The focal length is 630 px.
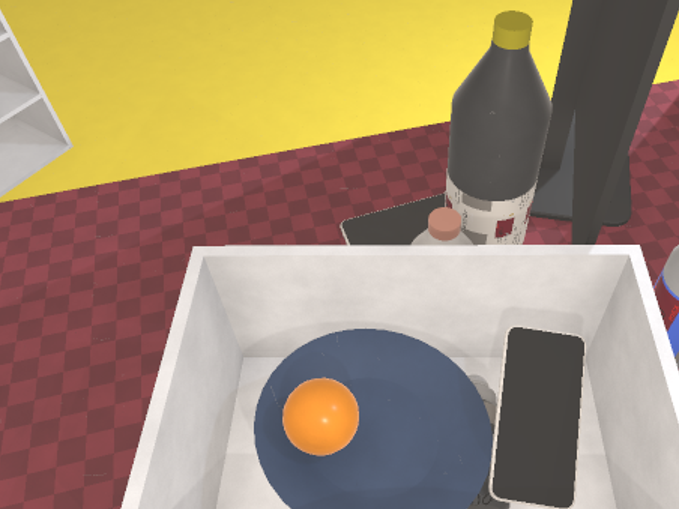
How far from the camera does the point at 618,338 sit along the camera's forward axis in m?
0.532

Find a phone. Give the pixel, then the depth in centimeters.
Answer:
[538,418], 50.0 centimeters

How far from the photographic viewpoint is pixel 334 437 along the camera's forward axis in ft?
1.563

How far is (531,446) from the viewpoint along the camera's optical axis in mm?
494

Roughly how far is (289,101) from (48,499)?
1646 millimetres

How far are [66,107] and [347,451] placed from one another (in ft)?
6.402

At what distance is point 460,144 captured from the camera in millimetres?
554

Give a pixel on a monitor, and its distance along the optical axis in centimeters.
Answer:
(613, 60), 51.5 centimeters

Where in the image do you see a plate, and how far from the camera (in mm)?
(394, 446), 521 mm

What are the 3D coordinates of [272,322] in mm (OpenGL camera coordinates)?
(-64, -66, -616)

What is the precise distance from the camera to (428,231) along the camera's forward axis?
57.7cm

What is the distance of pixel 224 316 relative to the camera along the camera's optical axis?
0.603m

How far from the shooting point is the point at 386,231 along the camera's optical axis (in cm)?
76.1

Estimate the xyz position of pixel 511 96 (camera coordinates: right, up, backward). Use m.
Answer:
(0.141, 0.129, -0.506)

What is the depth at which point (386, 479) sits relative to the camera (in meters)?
0.499

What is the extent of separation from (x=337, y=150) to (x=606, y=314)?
0.446 meters

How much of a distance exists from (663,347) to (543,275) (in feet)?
0.391
